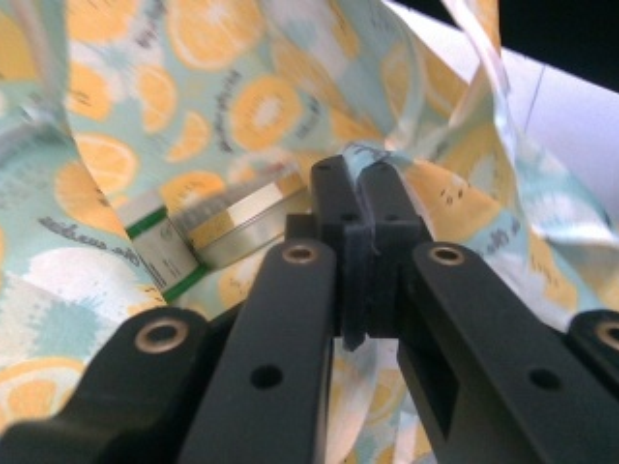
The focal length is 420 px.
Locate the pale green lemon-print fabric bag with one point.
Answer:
[202, 107]

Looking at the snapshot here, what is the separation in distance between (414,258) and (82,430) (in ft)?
0.19

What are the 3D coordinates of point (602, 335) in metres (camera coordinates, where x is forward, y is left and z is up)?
(0.062, -0.045, -0.016)

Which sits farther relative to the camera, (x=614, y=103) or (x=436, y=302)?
(x=614, y=103)

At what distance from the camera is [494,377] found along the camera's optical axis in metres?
0.05

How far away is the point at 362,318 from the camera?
0.313ft

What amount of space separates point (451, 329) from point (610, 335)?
0.03 meters

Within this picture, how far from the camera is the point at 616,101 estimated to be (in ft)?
1.28

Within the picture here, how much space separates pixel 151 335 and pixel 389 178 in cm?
7.3

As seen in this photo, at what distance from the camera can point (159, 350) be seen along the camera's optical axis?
0.199ft

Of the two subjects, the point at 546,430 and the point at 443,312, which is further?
the point at 443,312

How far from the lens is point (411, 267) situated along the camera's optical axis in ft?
0.27

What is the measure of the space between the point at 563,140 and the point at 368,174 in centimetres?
33.2

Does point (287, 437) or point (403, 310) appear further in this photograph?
point (403, 310)

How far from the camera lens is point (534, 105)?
38.1 centimetres

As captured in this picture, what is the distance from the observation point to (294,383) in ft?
0.17

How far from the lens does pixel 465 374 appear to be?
0.06 meters

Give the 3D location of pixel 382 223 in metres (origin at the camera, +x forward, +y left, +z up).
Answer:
(0.090, -0.016, 0.002)
